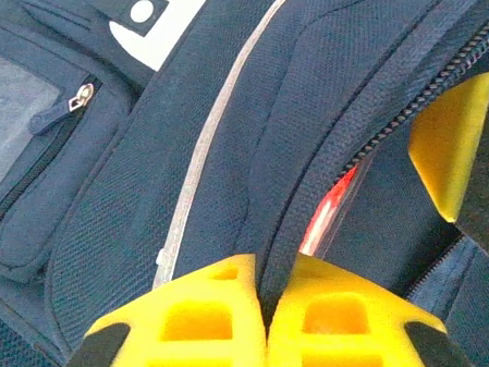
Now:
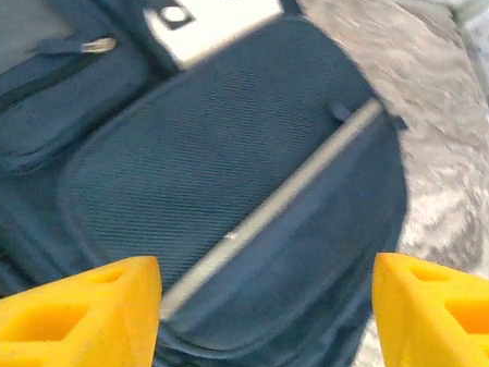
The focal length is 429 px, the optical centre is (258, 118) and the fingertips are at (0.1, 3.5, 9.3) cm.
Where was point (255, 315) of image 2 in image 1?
out of view
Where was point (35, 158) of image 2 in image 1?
[42, 260]
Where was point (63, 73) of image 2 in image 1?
[56, 146]
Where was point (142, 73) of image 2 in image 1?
[125, 108]
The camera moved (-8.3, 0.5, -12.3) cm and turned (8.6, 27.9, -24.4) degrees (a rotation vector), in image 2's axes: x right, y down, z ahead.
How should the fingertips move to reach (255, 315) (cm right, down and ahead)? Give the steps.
Match in image 1: out of view, so can't triangulate
Estimated depth ≈ 24.9 cm
Right of the camera = (x − centre x) × depth / focal length = (255 − 258) × 24.9 / 429 = -0.2 cm
Down from the camera = (y − centre y) × depth / focal length = (315 − 118) × 24.9 / 429 = 11.4 cm
From the fingertips = (right, down, depth) − fingertips = (-0.2, 11.4, 24.9) − (0.1, 3.5, 9.3) = (-0.3, 7.9, 15.6) cm
Between the fingers? no
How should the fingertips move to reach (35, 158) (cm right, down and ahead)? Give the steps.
Match in image 1: (42, 260)
Lens distortion: small
Without the rotation = (42, 260) rotated by (-8.6, -27.9, 24.4) degrees = (-480, 207)
Shift in x = -480 − 35 = -515 px
Pixels from centre = -480 − 258 = -738 px
Depth = (focal length × move right − pixels from centre × move ahead) / shift = (429 × (-8.3) − (-738) × (-12.3)) / (-515) = (-3560.7 − 9077.4) / (-515) = -12638.1 / (-515) = 24.5 cm
Right of the camera = (x − centre x) × depth / focal length = (35 − 258) × 24.5 / 429 = -12.7 cm
Down from the camera = (y − centre y) × depth / focal length = (158 − 118) × 24.5 / 429 = 2.3 cm
From the fingertips = (right, down, depth) − fingertips = (-12.7, 2.3, 24.5) − (0.1, 3.5, 9.3) = (-12.8, -1.2, 15.2) cm
Between the fingers? no
